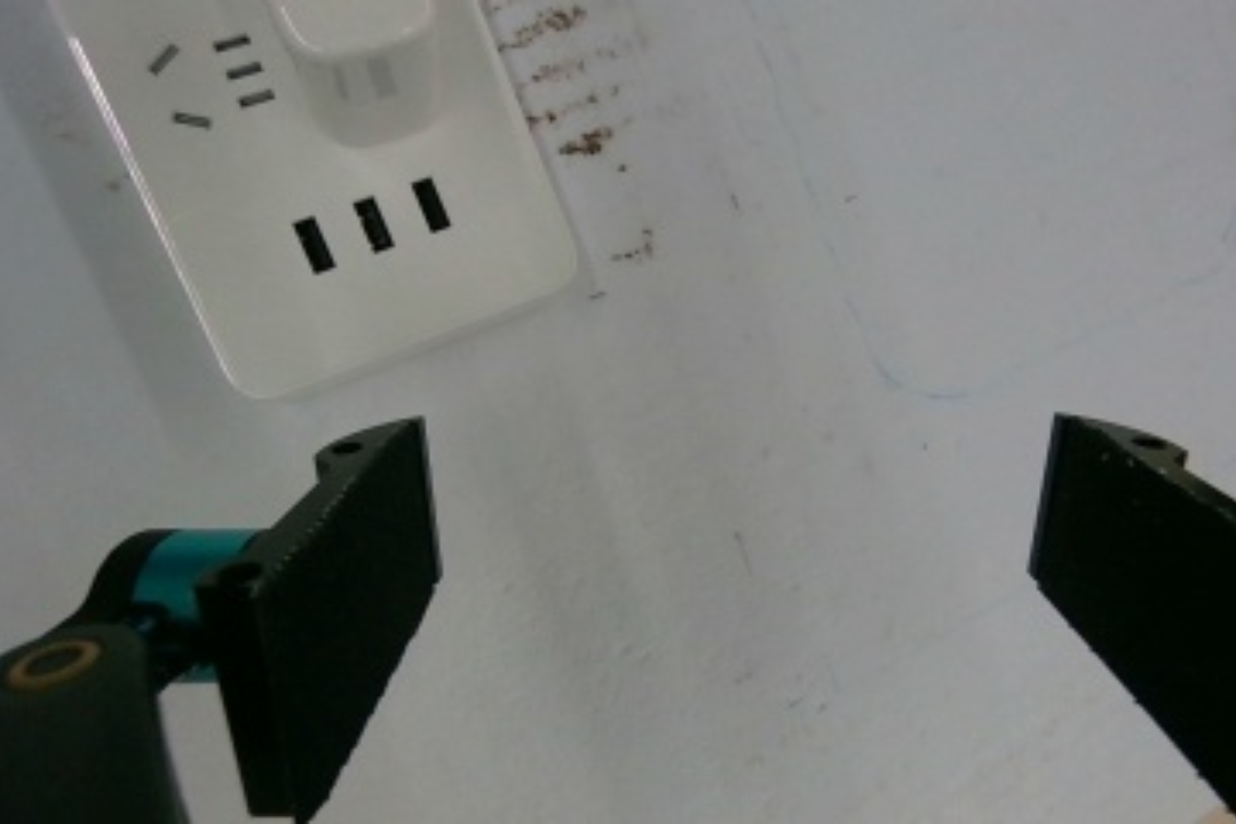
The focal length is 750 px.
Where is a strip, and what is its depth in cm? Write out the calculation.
Pixel: (296, 190)
Edge pixels: (150, 209), (503, 65)
Span in the image = sqrt((503 - 150)^2 + (209 - 65)^2) = 381 px
Physical span ≈ 8.5 cm
Depth = focal length * physical span / span in the image = 750 * 8.5 / 381 = 16.7 cm
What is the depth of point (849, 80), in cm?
23.3
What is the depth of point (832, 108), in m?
0.23
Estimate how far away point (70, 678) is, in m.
0.06
